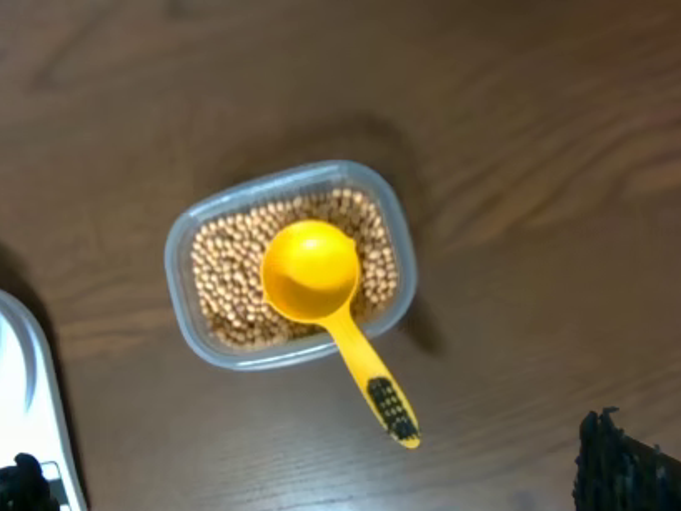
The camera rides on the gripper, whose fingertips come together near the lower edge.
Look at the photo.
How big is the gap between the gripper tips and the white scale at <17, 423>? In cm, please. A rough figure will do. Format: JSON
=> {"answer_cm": 42}
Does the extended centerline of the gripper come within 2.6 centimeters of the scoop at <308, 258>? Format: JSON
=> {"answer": false}
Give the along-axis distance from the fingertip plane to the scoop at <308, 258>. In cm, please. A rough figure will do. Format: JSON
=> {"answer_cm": 26}
